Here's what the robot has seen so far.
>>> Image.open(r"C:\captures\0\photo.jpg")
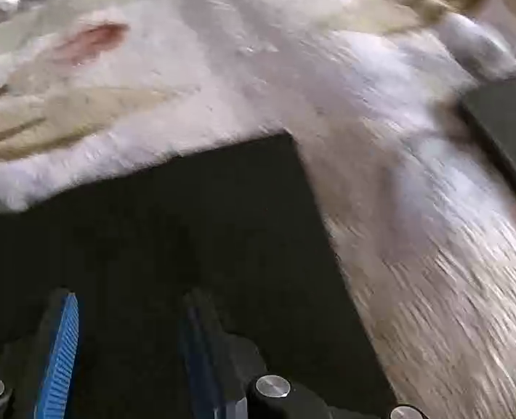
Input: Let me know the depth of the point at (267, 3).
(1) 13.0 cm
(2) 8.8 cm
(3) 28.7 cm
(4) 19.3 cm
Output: 3
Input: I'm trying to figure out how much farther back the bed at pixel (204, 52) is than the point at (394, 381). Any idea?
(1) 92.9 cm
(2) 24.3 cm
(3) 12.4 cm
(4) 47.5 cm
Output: 3
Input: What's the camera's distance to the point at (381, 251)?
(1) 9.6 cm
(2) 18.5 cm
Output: 2
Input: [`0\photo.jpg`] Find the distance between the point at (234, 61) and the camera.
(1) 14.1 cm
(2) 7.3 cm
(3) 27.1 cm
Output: 3
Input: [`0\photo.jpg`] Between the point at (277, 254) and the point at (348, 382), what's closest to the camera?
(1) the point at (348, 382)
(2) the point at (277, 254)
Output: 1
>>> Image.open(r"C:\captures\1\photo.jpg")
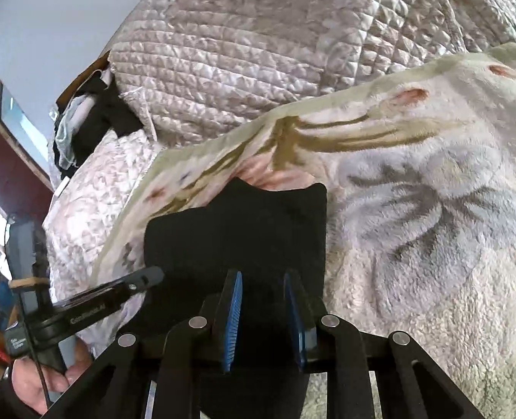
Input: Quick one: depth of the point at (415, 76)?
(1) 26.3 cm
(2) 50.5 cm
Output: 1
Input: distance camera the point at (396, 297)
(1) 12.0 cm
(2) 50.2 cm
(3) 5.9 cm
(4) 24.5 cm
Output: 1
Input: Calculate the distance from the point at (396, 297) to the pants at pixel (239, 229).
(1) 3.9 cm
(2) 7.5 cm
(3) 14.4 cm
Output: 3
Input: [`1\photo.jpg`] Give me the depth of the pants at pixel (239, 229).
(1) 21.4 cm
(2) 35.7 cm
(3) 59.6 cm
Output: 1
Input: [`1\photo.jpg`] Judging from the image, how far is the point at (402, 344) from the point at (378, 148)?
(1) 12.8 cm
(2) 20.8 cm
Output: 2
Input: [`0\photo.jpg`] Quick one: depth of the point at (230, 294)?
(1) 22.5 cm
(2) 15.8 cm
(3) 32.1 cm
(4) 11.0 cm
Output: 2
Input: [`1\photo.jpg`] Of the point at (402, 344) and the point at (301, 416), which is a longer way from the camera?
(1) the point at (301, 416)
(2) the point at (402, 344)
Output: 1
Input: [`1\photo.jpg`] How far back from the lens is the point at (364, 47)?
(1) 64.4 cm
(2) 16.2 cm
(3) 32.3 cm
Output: 3
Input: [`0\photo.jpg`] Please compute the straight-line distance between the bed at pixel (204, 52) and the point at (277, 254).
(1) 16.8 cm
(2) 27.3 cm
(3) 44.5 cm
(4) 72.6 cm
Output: 1
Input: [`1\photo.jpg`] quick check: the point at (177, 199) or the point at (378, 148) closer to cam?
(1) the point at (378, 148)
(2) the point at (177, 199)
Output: 1
